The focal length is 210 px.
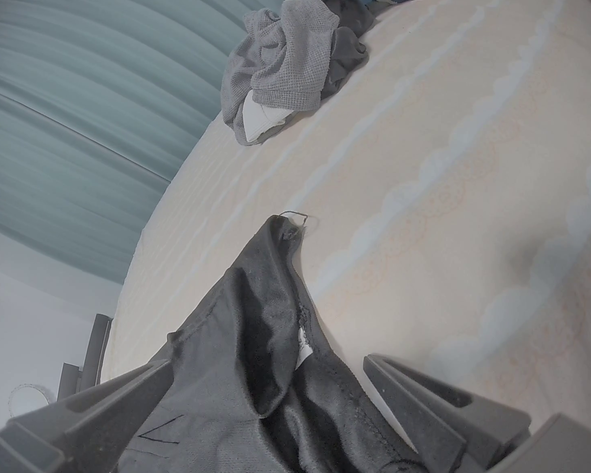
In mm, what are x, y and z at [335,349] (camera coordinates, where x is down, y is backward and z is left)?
(58, -101, -22)

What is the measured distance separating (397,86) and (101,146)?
1.857 m

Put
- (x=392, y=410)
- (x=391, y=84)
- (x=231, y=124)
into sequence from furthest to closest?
(x=231, y=124), (x=391, y=84), (x=392, y=410)

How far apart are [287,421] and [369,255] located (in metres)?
0.098

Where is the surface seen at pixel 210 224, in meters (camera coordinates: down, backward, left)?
(-0.019, -0.298, 0.127)

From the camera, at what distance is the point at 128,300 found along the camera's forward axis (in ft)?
2.133

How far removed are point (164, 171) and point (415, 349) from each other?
1.795m

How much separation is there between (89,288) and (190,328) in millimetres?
2686

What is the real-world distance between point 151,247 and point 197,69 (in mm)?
1186

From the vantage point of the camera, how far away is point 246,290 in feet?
0.506

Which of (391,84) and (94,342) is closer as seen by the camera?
(391,84)

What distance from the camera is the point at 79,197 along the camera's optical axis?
123.2cm

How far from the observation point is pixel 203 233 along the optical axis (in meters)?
0.304

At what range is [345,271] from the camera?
119 millimetres

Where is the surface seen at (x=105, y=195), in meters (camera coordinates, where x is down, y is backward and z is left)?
(-0.398, -1.330, 1.582)

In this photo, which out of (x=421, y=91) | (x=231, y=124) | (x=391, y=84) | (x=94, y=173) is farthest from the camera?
(x=94, y=173)

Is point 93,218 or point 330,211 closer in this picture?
point 330,211

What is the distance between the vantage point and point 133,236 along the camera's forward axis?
1675 millimetres

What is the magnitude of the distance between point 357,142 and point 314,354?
0.153 meters

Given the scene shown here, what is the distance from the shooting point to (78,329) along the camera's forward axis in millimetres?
1478

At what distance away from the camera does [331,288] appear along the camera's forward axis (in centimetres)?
12.0

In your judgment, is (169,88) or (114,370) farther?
(169,88)

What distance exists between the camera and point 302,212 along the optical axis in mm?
167
